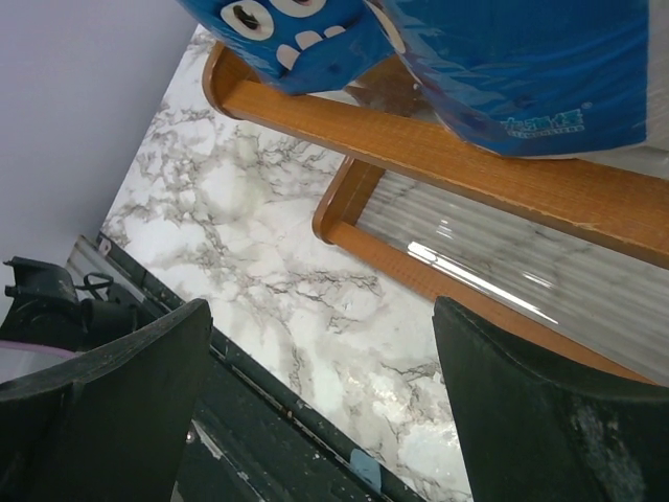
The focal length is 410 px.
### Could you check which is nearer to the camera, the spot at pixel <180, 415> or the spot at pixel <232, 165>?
Looks like the spot at pixel <180, 415>.

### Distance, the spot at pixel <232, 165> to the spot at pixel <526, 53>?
Around 45.1 cm, point to point.

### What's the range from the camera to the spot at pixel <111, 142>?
That's 69.5 cm.

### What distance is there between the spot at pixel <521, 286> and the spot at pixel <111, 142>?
Somewhere around 69.6 cm.

